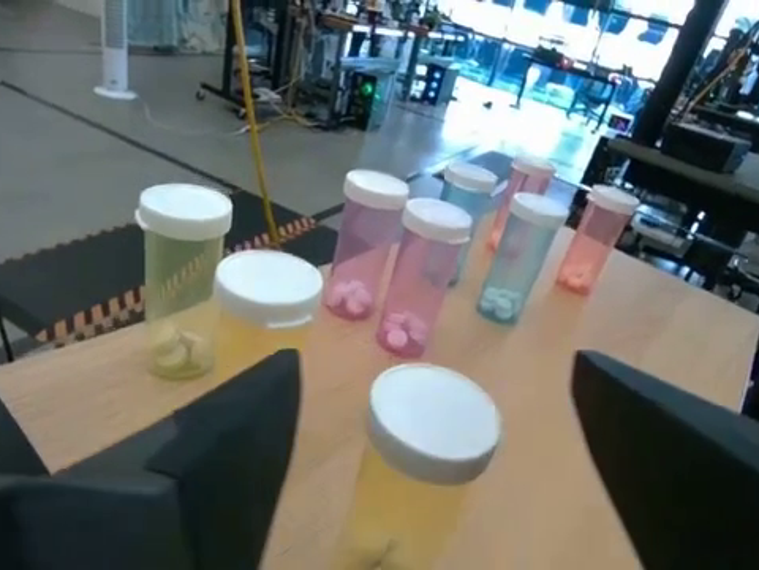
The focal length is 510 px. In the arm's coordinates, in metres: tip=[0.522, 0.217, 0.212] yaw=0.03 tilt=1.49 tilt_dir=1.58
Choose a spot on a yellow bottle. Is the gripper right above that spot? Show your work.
Yellow bottle: pixel (426, 459)
Spot straight below the gripper: (432, 379)
Offset right in the image ≈ -0.002 m
Offset up in the image ≈ -0.021 m
Image right, in the arm's axes = (cos(yaw), sin(yaw)) = (cos(0.03), sin(0.03)) = (1.000, 0.030)
Image up, in the arm's axes = (-sin(yaw), cos(yaw)) = (-0.030, 1.000)
Move = offset right × image right + offset up × image up = -0.002 × (1.000, 0.030) + (-0.021) × (-0.030, 1.000) = (-0.001, -0.021) m
Target = tip + move = (0.522, 0.217) + (-0.001, -0.021) = (0.521, 0.196) m
Distance to move = √((-0.001)² + (-0.021)²) = 0.021 m
Lined up (within 0.02 m)? 0.021 ≥ 0.02, so no
